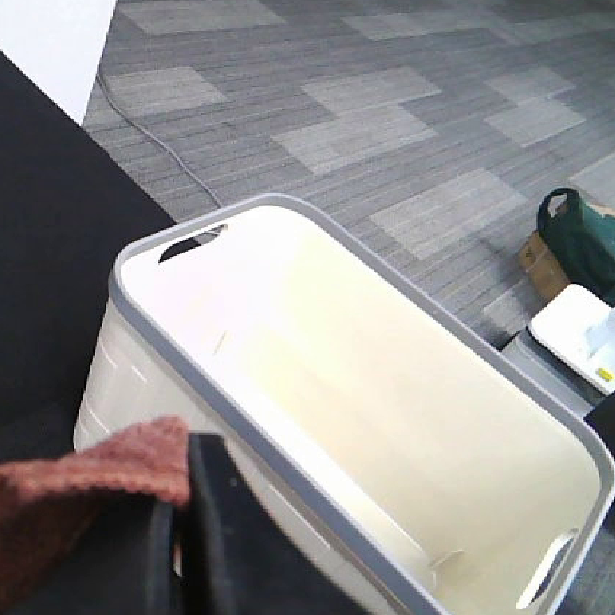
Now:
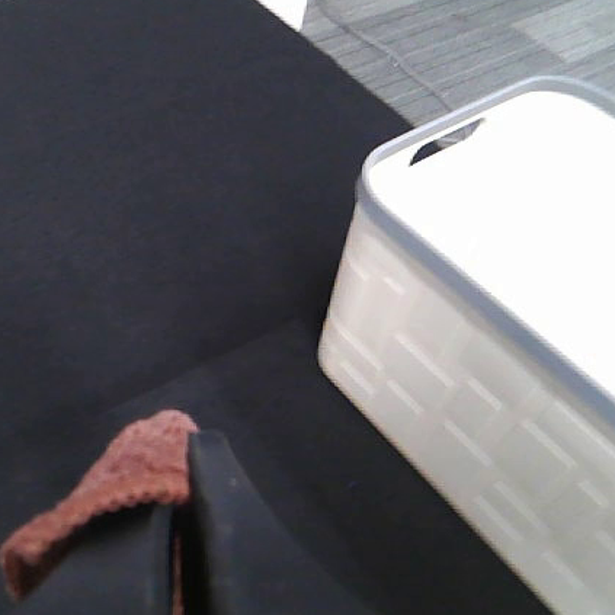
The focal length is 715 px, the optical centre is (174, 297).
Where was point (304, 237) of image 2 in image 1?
[68, 321]
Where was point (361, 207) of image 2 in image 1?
[112, 299]
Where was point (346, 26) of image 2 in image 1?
[130, 120]
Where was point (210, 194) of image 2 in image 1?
out of view
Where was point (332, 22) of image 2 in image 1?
[118, 114]
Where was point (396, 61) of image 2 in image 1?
[173, 157]
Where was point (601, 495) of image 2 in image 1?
hidden
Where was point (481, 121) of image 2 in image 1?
[224, 227]
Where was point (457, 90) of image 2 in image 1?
[225, 189]
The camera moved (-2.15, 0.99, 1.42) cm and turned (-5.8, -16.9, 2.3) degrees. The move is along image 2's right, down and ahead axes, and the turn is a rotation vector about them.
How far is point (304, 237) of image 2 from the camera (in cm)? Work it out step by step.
Same point in image 1: (68, 321)
Lens distortion: small
Without the rotation = (68, 321) rotated by (5.8, 16.9, -2.3) degrees = (280, 248)
Parallax in x = 280 - 304 = -24 px
Pixels from centre = 280 - 174 = 106 px
Depth = (focal length * move right - pixels from centre * move ahead) / parallax = (715 * (-2.15) - 106 * 1.42) / (-24) = (-1537.25 - 150.52) / (-24) = -1687.77 / (-24) = 70.3 cm
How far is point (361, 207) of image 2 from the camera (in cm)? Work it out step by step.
Same point in image 1: (112, 299)
Lens distortion: small
Without the rotation = (112, 299) rotated by (5.8, 16.9, -2.3) degrees = (324, 223)
Parallax in x = 324 - 361 = -37 px
Pixels from centre = 324 - 174 = 150 px
Depth = (focal length * move right - pixels from centre * move ahead) / parallax = (715 * (-2.15) - 150 * 1.42) / (-37) = (-1537.25 - 213) / (-37) = -1750.25 / (-37) = 47.3 cm
